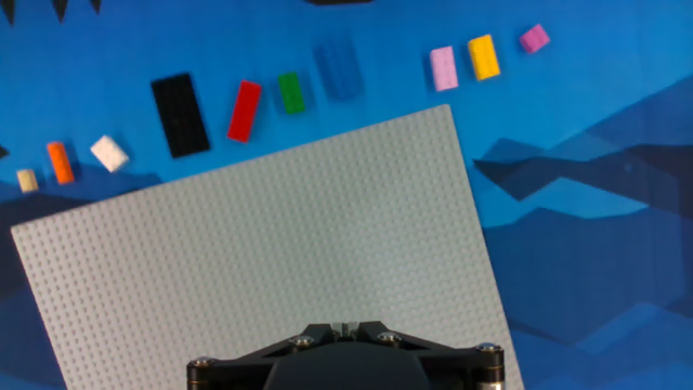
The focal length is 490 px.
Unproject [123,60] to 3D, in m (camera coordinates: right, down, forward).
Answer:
(-0.187, -0.117, 0.404)

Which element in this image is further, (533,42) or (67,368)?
(67,368)

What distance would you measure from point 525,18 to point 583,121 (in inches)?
3.90

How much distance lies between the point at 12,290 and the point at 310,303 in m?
0.26

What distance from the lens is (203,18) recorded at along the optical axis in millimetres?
402

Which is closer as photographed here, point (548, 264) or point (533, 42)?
point (533, 42)

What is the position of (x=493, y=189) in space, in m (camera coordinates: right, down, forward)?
(0.122, -0.011, 0.420)

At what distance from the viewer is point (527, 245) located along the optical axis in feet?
1.40

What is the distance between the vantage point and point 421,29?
40.6cm

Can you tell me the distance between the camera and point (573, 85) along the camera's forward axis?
1.356 ft

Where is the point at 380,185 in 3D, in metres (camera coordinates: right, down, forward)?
(0.026, -0.014, 0.416)

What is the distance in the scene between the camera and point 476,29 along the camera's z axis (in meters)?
0.41

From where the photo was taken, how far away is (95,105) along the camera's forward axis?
1.336 ft

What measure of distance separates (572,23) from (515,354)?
288 mm

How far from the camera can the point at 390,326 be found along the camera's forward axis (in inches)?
16.89

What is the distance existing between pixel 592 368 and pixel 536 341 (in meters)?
0.06

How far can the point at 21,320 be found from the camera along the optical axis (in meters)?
0.42

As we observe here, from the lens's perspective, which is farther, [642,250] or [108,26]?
[642,250]

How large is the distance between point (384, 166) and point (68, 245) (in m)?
0.28

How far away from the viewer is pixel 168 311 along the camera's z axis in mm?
425

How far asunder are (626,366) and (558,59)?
278mm
